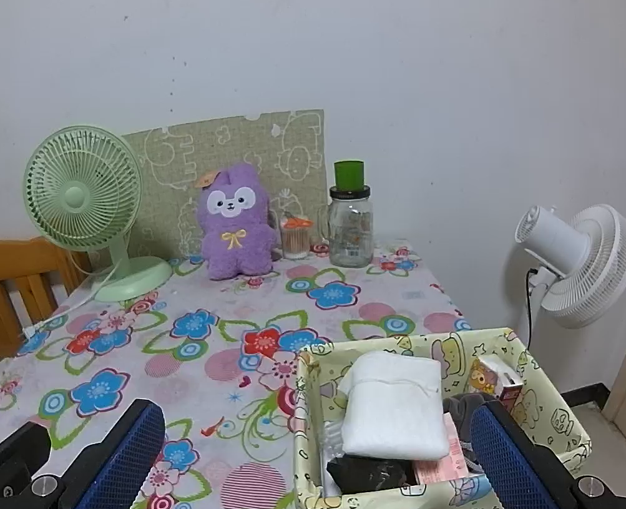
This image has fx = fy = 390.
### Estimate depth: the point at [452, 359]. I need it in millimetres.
319mm from the camera.

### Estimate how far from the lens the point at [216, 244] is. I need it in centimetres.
Approximately 68.0cm.

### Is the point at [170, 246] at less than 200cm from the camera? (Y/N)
Y.

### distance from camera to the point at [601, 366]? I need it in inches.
Its depth is about 41.6in.

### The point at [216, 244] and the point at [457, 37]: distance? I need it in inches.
roughly 25.8in

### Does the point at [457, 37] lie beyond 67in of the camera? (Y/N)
N.

